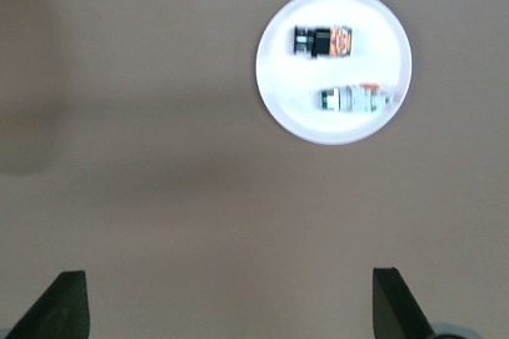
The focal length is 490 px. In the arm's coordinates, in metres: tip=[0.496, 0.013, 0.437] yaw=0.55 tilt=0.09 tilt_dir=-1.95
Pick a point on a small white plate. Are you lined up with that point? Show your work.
Small white plate: pixel (284, 94)
Going straight down, the gripper lands at: (273, 91)
Offset right in the picture ≈ 0.014 m
Offset up in the picture ≈ -0.005 m
Picture right, in the arm's axes = (cos(yaw), sin(yaw)) = (cos(0.55), sin(0.55)) = (0.853, 0.523)
Picture up, in the arm's axes = (-sin(yaw), cos(yaw)) = (-0.523, 0.853)
Move = offset right × picture right + offset up × picture up = 0.014 × (0.853, 0.523) + (-0.005) × (-0.523, 0.853) = (0.015, 0.003) m
Target = tip + move = (0.496, 0.013) + (0.015, 0.003) = (0.511, 0.016) m
Length of the move = √(0.015² + 0.003²) = 0.015 m
Lined up (within 0.02 m)? 0.015 < 0.02, so yes
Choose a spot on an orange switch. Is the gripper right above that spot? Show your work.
Orange switch: pixel (325, 40)
Going straight down, the gripper lands at: (273, 91)
Offset right in the picture ≈ 0.063 m
Offset up in the picture ≈ 0.061 m
Picture right, in the arm's axes = (cos(yaw), sin(yaw)) = (cos(0.55), sin(0.55)) = (0.853, 0.523)
Picture up, in the arm's axes = (-sin(yaw), cos(yaw)) = (-0.523, 0.853)
Move = offset right × picture right + offset up × picture up = 0.063 × (0.853, 0.523) + 0.061 × (-0.523, 0.853) = (0.022, 0.085) m
Target = tip + move = (0.496, 0.013) + (0.022, 0.085) = (0.518, 0.098) m
Length of the move = √(0.022² + 0.085²) = 0.088 m
Lined up (within 0.02 m)? 0.088 ≥ 0.02, so no
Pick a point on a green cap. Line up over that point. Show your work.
Green cap: pixel (353, 100)
Going straight down, the gripper lands at: (273, 91)
Offset right in the picture ≈ 0.093 m
Offset up in the picture ≈ -0.007 m
Picture right, in the arm's axes = (cos(yaw), sin(yaw)) = (cos(0.55), sin(0.55)) = (0.853, 0.523)
Picture up, in the arm's axes = (-sin(yaw), cos(yaw)) = (-0.523, 0.853)
Move = offset right × picture right + offset up × picture up = 0.093 × (0.853, 0.523) + (-0.007) × (-0.523, 0.853) = (0.083, 0.043) m
Target = tip + move = (0.496, 0.013) + (0.083, 0.043) = (0.579, 0.056) m
Length of the move = √(0.083² + 0.043²) = 0.093 m
Already lined up (within 0.02 m)? 0.093 ≥ 0.02, so no
